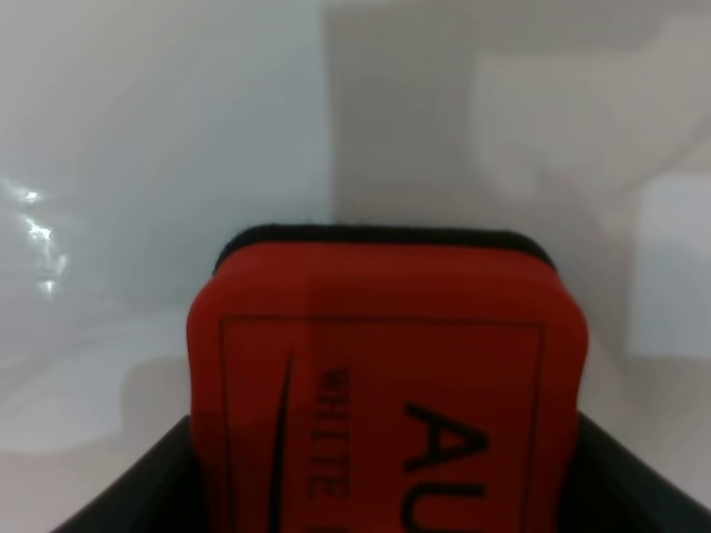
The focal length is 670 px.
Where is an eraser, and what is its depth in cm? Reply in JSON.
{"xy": [389, 376], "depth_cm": 9.2}
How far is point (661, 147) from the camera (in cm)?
9.8
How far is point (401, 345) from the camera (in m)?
0.09
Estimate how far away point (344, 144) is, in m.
0.10
